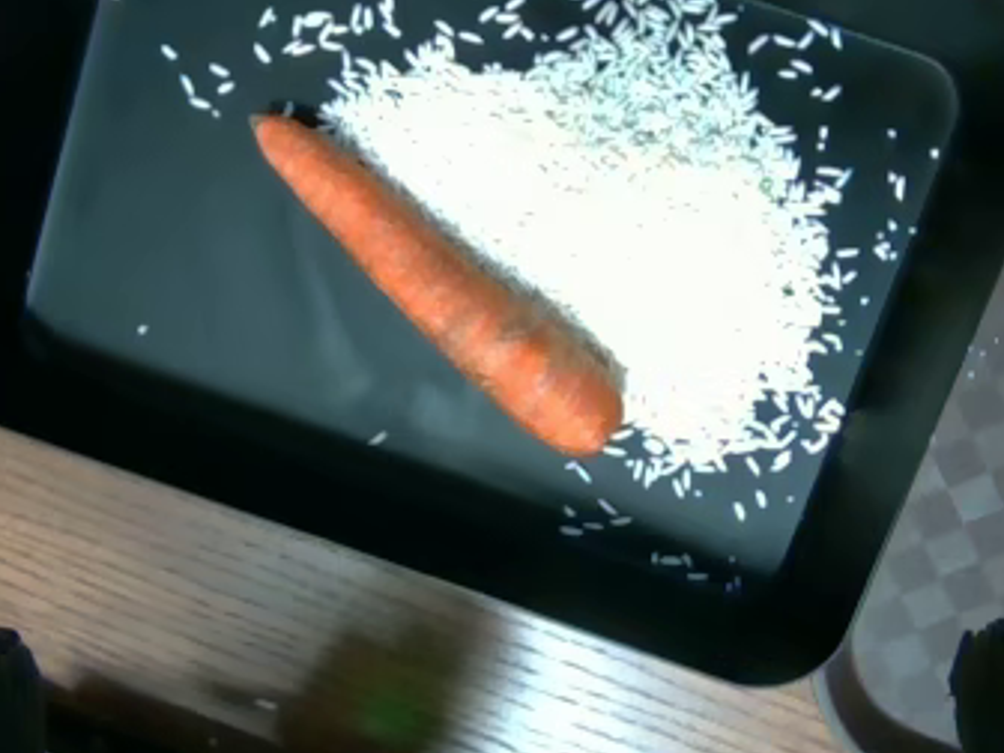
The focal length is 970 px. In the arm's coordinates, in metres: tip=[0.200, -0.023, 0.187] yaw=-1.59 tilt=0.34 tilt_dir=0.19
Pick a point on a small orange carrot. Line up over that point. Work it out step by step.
Small orange carrot: pixel (515, 348)
Going straight down, the gripper lands at: (534, 378)
Gap right in the image ≈ -0.005 m
Gap up in the image ≈ 0.009 m
Image right, in the arm's axes = (cos(yaw), sin(yaw)) = (cos(-1.59), sin(-1.59)) = (-0.019, -1.000)
Image up, in the arm's axes = (-sin(yaw), cos(yaw)) = (1.000, -0.019)
Move = gap right × image right + gap up × image up = -0.005 × (-0.019, -1.000) + 0.009 × (1.000, -0.019) = (0.009, 0.005) m
Goal = tip + move = (0.200, -0.023) + (0.009, 0.005) = (0.209, -0.018) m
Length of the move = √(0.009² + 0.005²) = 0.010 m
Lined up before the move (within 0.02 m)? 0.010 < 0.02, so yes
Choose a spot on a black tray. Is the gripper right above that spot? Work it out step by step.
Black tray: pixel (76, 237)
Going straight down, the gripper lands at: (534, 378)
Gap right in the image ≈ -0.143 m
Gap up in the image ≈ 0.037 m
Image right, in the arm's axes = (cos(yaw), sin(yaw)) = (cos(-1.59), sin(-1.59)) = (-0.019, -1.000)
Image up, in the arm's axes = (-sin(yaw), cos(yaw)) = (1.000, -0.019)
Move = gap right × image right + gap up × image up = -0.143 × (-0.019, -1.000) + 0.037 × (1.000, -0.019) = (0.040, 0.142) m
Goal = tip + move = (0.200, -0.023) + (0.040, 0.142) = (0.240, 0.119) m
Length of the move = √(0.040² + 0.142²) = 0.148 m
Lined up (within 0.02 m)? 0.148 ≥ 0.02, so no
